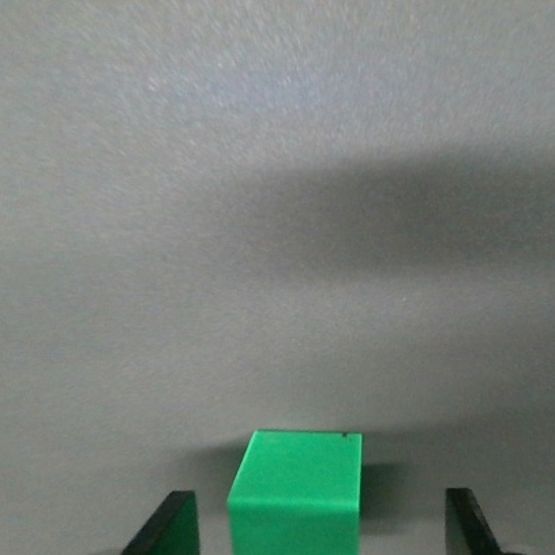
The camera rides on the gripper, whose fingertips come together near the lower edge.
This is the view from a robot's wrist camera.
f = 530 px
**How much left-right adjustment before the fingers are lined up with the green cube in millimeters?**
left by 6mm

**Give the vertical distance between the gripper's pointing direction and the green cube in the hand-mounted camera view.
A) down by 23mm
B) up by 23mm**
B)

